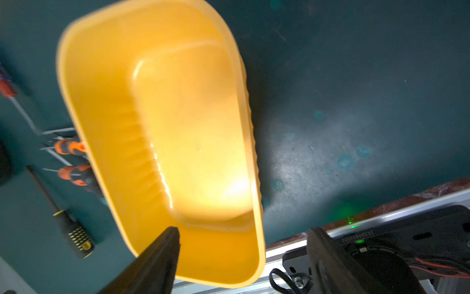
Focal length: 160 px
(1) What is the full left/right, up/down, forward/back move of the jaws toward the yellow box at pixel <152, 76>? A rough figure will do.
Solution: 0.11 m left, 0.07 m up and 0.15 m forward
(2) For the screwdriver at pixel <76, 236>, what's the left/right correction for the gripper? A rough figure will do.
Solution: 0.32 m left
(3) What is the remaining forward travel for the fingers to reach the screwdriver at pixel <76, 236>? A rough figure will do.
Solution: 0.15 m
